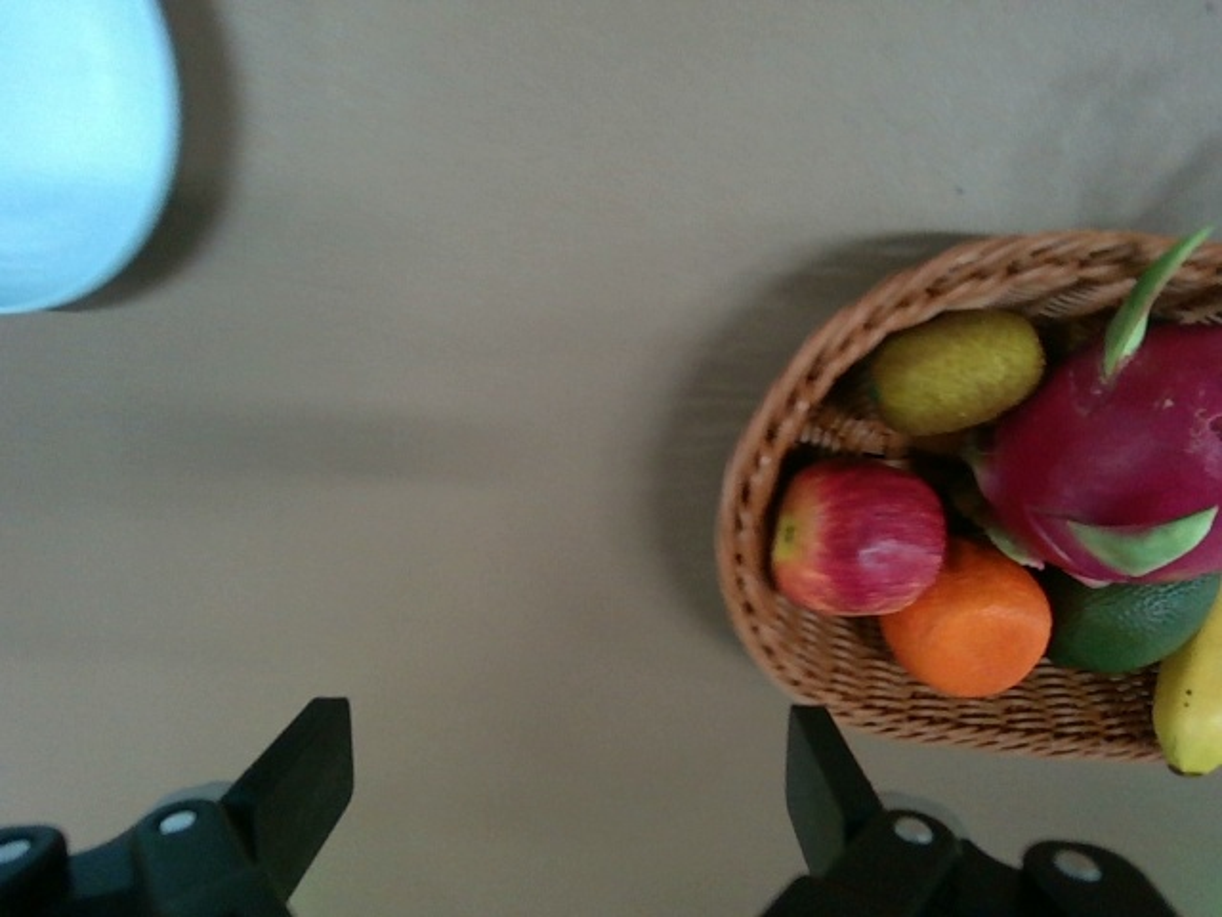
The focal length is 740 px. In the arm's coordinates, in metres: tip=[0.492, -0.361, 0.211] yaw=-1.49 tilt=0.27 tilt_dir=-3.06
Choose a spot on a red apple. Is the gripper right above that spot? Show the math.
Red apple: pixel (860, 543)
Going straight down, the gripper lands at: (595, 439)
Gap right in the picture ≈ 0.108 m
Gap up in the picture ≈ -0.020 m
Picture right, in the arm's axes = (cos(yaw), sin(yaw)) = (cos(-1.49), sin(-1.49)) = (0.081, -0.997)
Picture up, in the arm's axes = (-sin(yaw), cos(yaw)) = (0.997, 0.081)
Move = gap right × picture right + gap up × picture up = 0.108 × (0.081, -0.997) + (-0.020) × (0.997, 0.081) = (-0.011, -0.109) m
Target = tip + move = (0.492, -0.361) + (-0.011, -0.109) = (0.481, -0.470) m
Distance to move = √((-0.011)² + (-0.109)²) = 0.110 m
Lined up (within 0.02 m)? 0.110 ≥ 0.02, so no
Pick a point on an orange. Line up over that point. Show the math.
Orange: pixel (974, 635)
Going straight down, the gripper lands at: (595, 439)
Gap right in the picture ≈ 0.165 m
Gap up in the picture ≈ -0.069 m
Picture right, in the arm's axes = (cos(yaw), sin(yaw)) = (cos(-1.49), sin(-1.49)) = (0.081, -0.997)
Picture up, in the arm's axes = (-sin(yaw), cos(yaw)) = (0.997, 0.081)
Move = gap right × picture right + gap up × picture up = 0.165 × (0.081, -0.997) + (-0.069) × (0.997, 0.081) = (-0.055, -0.170) m
Target = tip + move = (0.492, -0.361) + (-0.055, -0.170) = (0.437, -0.531) m
Distance to move = √((-0.055)² + (-0.170)²) = 0.179 m
Lined up before moving (within 0.02 m)? 0.179 ≥ 0.02, so no
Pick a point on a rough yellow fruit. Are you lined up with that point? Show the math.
Rough yellow fruit: pixel (948, 373)
Going straight down, the gripper lands at: (595, 439)
Gap right in the picture ≈ 0.141 m
Gap up in the picture ≈ 0.046 m
Picture right, in the arm's axes = (cos(yaw), sin(yaw)) = (cos(-1.49), sin(-1.49)) = (0.081, -0.997)
Picture up, in the arm's axes = (-sin(yaw), cos(yaw)) = (0.997, 0.081)
Move = gap right × picture right + gap up × picture up = 0.141 × (0.081, -0.997) + 0.046 × (0.997, 0.081) = (0.057, -0.137) m
Target = tip + move = (0.492, -0.361) + (0.057, -0.137) = (0.549, -0.498) m
Distance to move = √(0.057² + (-0.137)²) = 0.148 m
Lined up (within 0.02 m)? 0.148 ≥ 0.02, so no
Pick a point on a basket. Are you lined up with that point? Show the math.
Basket: pixel (1054, 277)
Going straight down, the gripper lands at: (595, 439)
Gap right in the picture ≈ 0.177 m
Gap up in the picture ≈ 0.082 m
Picture right, in the arm's axes = (cos(yaw), sin(yaw)) = (cos(-1.49), sin(-1.49)) = (0.081, -0.997)
Picture up, in the arm's axes = (-sin(yaw), cos(yaw)) = (0.997, 0.081)
Move = gap right × picture right + gap up × picture up = 0.177 × (0.081, -0.997) + 0.082 × (0.997, 0.081) = (0.096, -0.170) m
Target = tip + move = (0.492, -0.361) + (0.096, -0.170) = (0.588, -0.531) m
Distance to move = √(0.096² + (-0.170)²) = 0.195 m
Lined up (within 0.02 m)? 0.195 ≥ 0.02, so no
